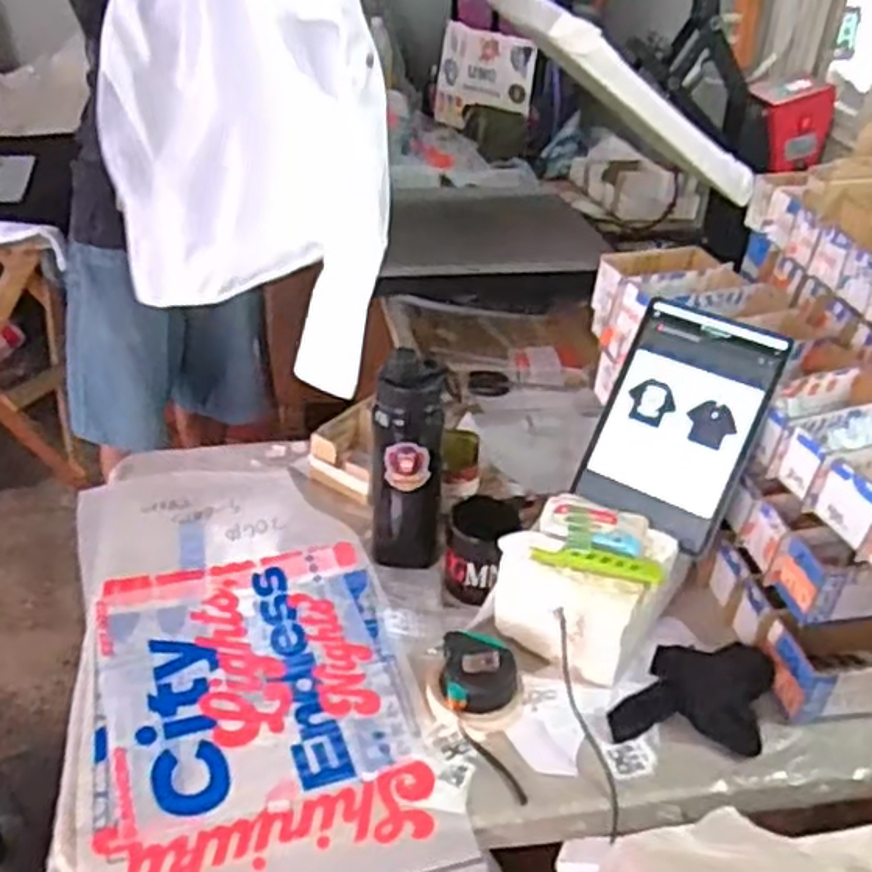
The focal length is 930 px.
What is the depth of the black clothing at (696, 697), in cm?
90.6
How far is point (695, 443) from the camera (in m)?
0.994
